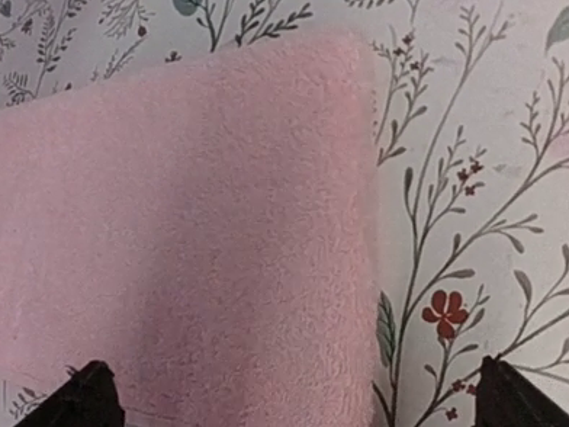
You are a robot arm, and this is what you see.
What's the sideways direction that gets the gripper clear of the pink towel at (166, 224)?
Right.

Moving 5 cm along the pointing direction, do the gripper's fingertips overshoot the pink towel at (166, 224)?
No.

